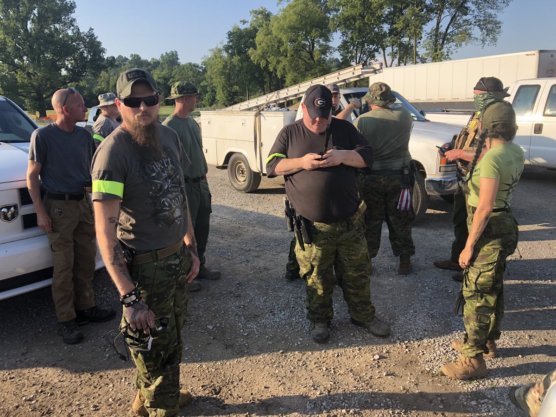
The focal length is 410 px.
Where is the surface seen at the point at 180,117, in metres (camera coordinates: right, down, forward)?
(-1.05, -0.98, 4.38)

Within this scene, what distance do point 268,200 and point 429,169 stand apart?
3.20m

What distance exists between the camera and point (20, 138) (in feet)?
15.0

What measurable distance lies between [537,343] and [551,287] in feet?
3.81

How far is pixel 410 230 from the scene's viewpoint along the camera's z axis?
4613 millimetres

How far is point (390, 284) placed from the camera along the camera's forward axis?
14.4ft

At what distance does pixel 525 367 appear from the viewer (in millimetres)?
2998

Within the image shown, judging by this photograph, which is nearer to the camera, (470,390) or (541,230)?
(470,390)

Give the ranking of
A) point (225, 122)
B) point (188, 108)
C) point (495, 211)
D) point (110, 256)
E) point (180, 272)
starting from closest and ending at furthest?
point (110, 256), point (180, 272), point (495, 211), point (188, 108), point (225, 122)

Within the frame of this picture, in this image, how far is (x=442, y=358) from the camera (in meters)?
3.13

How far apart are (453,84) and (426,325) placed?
16.6m

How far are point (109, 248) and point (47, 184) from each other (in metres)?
1.82

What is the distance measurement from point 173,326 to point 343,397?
1.26 metres

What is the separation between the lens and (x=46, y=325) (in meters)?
3.76

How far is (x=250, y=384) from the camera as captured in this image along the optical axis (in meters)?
2.91

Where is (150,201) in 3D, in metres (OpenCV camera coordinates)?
(-0.69, -0.04, 2.19)

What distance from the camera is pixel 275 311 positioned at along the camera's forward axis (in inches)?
154

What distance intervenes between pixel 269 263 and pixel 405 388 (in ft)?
8.22

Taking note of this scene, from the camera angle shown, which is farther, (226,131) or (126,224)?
(226,131)

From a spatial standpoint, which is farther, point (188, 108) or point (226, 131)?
point (226, 131)

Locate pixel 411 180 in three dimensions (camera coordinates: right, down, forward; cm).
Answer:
(150, -32, 454)

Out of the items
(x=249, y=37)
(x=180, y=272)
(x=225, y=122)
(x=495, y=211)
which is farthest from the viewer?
(x=249, y=37)

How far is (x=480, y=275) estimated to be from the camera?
9.32 feet
